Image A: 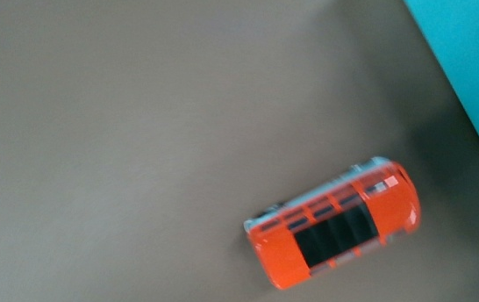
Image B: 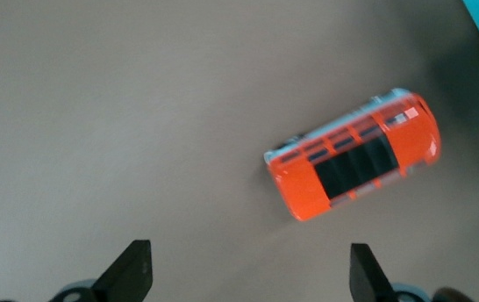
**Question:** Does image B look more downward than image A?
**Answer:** Yes.

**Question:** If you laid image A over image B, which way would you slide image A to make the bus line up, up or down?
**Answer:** Up.

